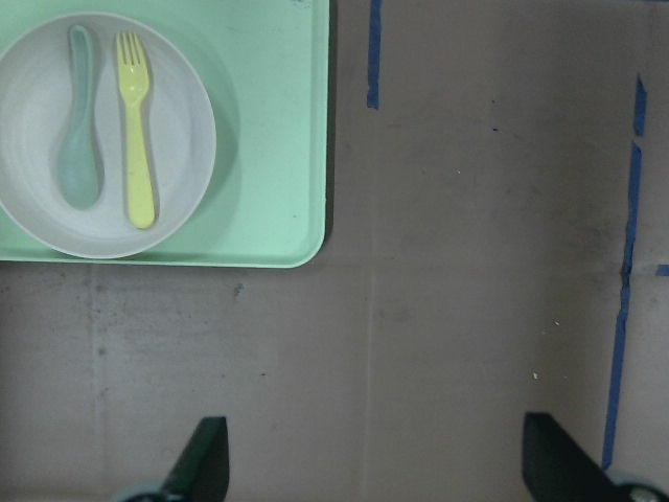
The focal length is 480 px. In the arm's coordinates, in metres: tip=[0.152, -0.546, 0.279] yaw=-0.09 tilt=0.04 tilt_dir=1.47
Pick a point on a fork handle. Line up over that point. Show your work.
Fork handle: pixel (138, 175)
Spot straight below the gripper: (351, 298)
Error right in the image: about -0.184 m
Error up in the image: about 0.113 m
Image right, in the arm's axes = (cos(yaw), sin(yaw)) = (cos(-0.09), sin(-0.09)) = (0.996, -0.090)
Image up, in the arm's axes = (-sin(yaw), cos(yaw)) = (0.090, 0.996)
Move = error right * image right + error up * image up = -0.184 * (0.996, -0.090) + 0.113 * (0.090, 0.996) = (-0.173, 0.129) m
Goal = tip + move = (0.152, -0.546) + (-0.173, 0.129) = (-0.021, -0.417) m
Distance to move = sqrt((-0.173)^2 + 0.129^2) = 0.216 m
Lined up already (within 0.02 m)? 0.216 >= 0.02, so no
